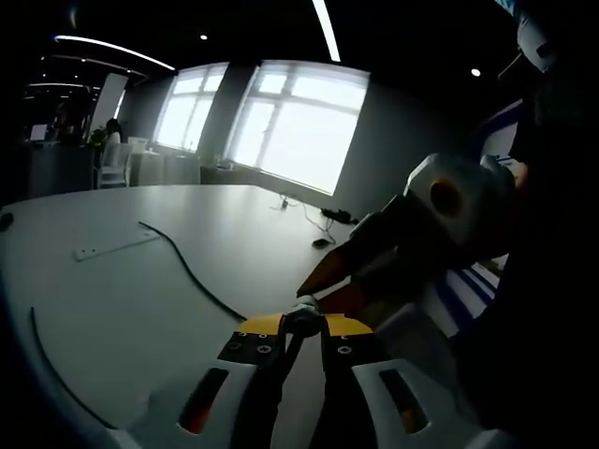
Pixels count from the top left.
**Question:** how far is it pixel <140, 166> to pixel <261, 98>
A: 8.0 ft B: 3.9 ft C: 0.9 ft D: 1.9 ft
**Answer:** A

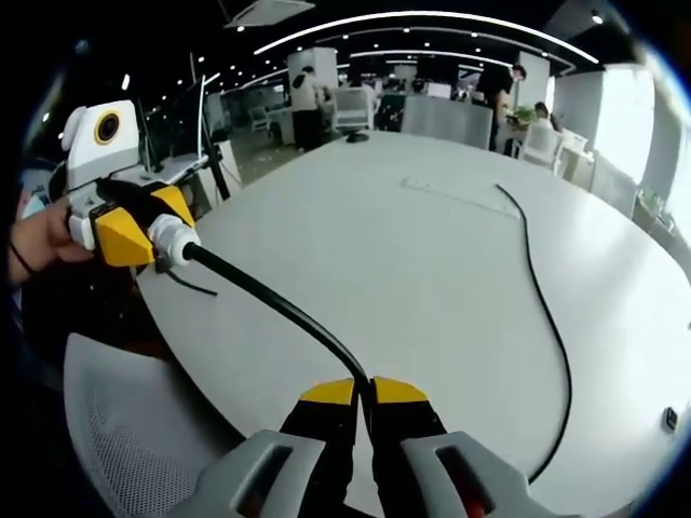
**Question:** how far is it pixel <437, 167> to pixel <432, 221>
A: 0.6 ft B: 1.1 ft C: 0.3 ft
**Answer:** B

